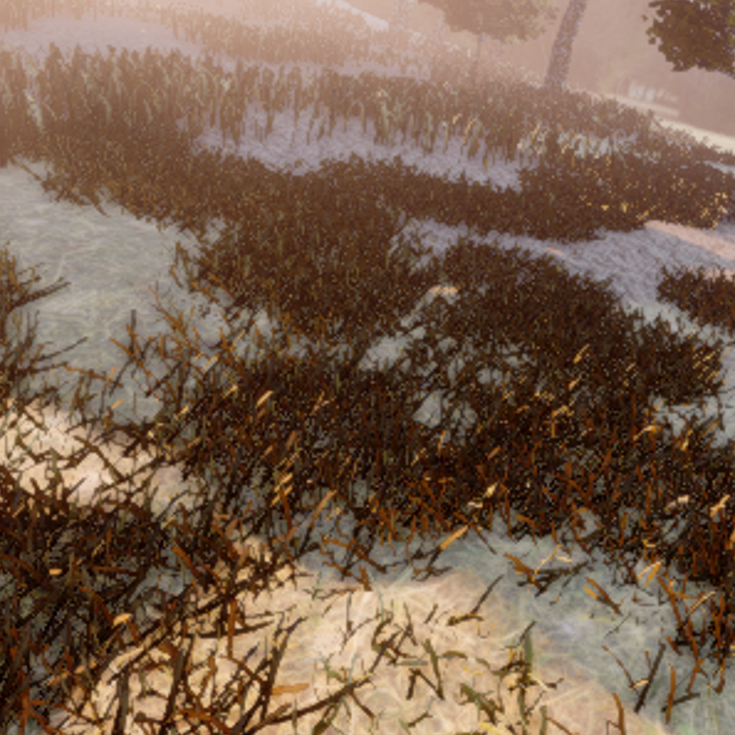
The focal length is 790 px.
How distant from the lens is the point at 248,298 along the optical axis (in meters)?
8.93

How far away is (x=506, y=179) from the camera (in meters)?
17.6

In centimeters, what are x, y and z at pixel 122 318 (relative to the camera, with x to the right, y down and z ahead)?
(-225, -56, 836)

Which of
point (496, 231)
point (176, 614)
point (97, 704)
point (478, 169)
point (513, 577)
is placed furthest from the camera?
point (478, 169)

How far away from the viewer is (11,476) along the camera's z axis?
18.0ft

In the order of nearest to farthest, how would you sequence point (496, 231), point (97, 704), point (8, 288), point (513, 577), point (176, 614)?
point (97, 704) → point (176, 614) → point (513, 577) → point (8, 288) → point (496, 231)

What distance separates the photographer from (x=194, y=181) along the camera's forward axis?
501 inches

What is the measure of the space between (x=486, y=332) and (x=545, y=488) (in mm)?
2858

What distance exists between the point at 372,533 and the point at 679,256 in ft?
34.4

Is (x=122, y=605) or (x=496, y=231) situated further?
(x=496, y=231)

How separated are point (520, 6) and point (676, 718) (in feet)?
117

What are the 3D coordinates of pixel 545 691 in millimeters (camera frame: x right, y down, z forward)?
(1000, 1702, 4491)

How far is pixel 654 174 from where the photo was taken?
20744 mm

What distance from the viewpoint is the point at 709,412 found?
796cm

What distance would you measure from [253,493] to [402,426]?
1246 millimetres

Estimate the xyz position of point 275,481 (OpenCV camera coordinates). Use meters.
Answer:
(-0.52, 0.69, 5.59)

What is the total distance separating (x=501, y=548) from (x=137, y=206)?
8026 mm

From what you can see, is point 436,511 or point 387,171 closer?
point 436,511

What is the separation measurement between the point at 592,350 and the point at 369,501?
3.51 m

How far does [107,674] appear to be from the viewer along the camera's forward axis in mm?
4622

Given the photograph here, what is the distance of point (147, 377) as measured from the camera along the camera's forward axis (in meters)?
6.94

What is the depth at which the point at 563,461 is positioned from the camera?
6.39m
